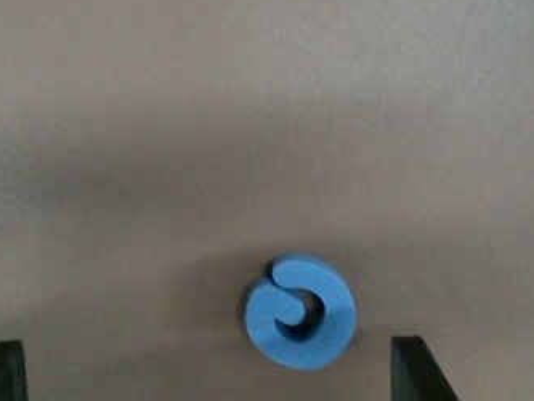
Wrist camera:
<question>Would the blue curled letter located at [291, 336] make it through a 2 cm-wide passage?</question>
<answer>No</answer>
